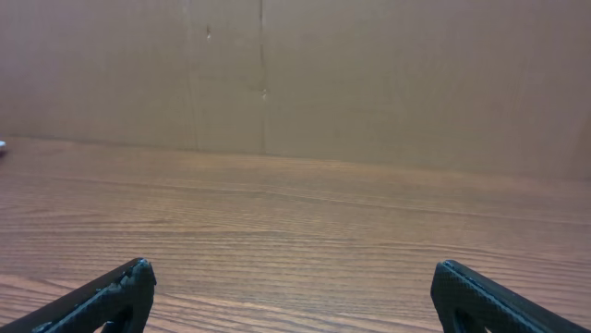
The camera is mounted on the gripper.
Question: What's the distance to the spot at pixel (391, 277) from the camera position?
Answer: The camera is 0.343 m from the spot at pixel (391, 277).

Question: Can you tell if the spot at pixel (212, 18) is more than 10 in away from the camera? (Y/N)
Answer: Y

